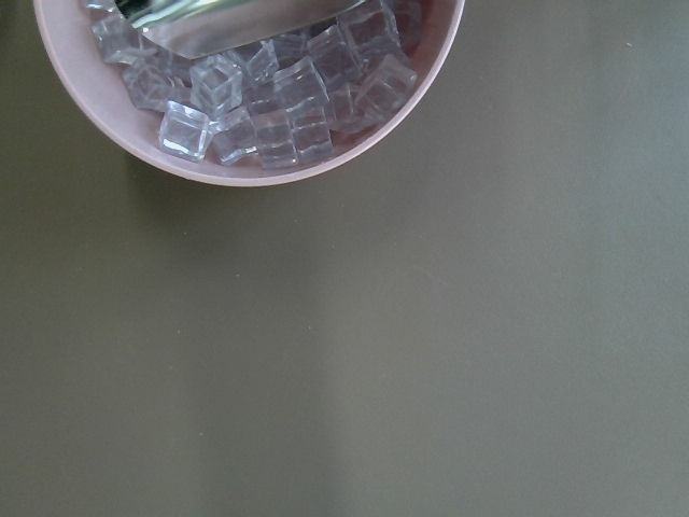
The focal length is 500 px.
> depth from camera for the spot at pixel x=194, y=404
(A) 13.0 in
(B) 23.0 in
A
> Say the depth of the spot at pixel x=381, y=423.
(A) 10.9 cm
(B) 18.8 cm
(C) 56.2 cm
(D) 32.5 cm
D
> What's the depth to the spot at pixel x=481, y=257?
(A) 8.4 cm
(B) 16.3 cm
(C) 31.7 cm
C
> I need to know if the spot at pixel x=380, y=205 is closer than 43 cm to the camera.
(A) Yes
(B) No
A
